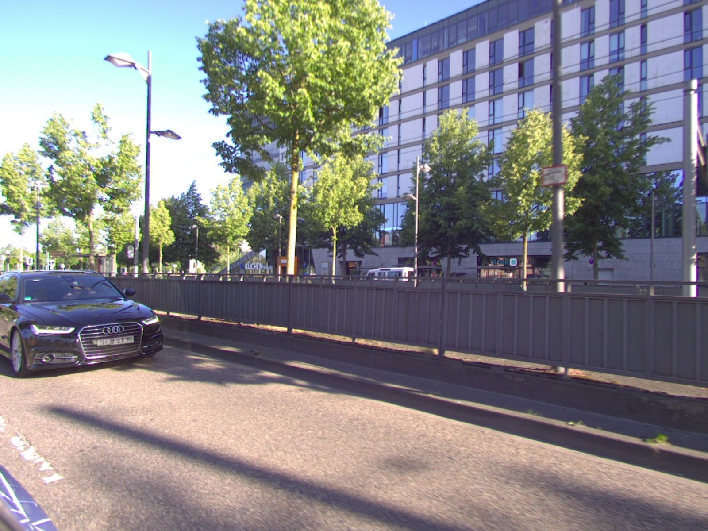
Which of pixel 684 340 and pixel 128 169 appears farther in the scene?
pixel 128 169

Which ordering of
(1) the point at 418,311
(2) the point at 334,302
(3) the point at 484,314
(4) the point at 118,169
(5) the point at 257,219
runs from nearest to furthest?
(3) the point at 484,314
(1) the point at 418,311
(2) the point at 334,302
(4) the point at 118,169
(5) the point at 257,219

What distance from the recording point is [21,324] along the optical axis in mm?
6532

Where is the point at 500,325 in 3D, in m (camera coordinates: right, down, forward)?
(1.61, 0.64, 4.86)

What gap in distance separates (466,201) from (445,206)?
18.7 ft

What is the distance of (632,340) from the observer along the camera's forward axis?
4.01 metres

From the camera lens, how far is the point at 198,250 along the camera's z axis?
2256 inches

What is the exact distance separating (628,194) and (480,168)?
9.70m

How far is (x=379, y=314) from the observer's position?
5.99m

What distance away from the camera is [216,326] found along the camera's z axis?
8.38 meters

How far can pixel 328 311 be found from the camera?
6.64 m

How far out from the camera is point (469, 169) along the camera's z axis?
96.8 ft

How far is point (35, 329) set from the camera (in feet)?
21.3

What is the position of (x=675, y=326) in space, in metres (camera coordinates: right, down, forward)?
(2.76, 0.51, 3.78)

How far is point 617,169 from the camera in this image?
2404 cm

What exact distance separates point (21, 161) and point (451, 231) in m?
23.8

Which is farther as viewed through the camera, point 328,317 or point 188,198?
point 188,198

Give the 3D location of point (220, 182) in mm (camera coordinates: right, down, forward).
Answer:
(-8915, -5364, 29527)

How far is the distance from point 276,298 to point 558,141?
480cm

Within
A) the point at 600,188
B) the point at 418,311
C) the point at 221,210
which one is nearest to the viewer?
the point at 418,311

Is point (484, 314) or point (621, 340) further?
point (484, 314)

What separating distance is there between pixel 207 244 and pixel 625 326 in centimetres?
6050

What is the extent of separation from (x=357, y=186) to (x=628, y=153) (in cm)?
1458
